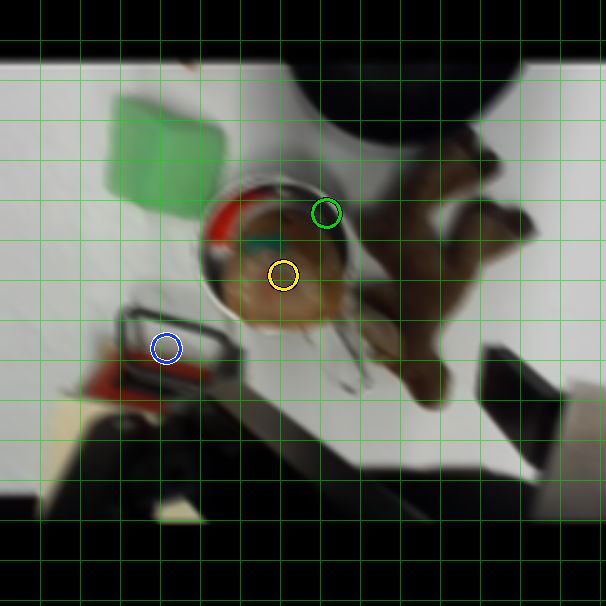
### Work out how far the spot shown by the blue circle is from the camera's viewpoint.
Approx. 17.7 inches

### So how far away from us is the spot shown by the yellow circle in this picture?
Approx. 13.2 inches

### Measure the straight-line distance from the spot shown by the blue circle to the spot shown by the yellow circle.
Approx. 7.2 inches

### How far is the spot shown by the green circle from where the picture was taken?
Approx. 14.8 inches

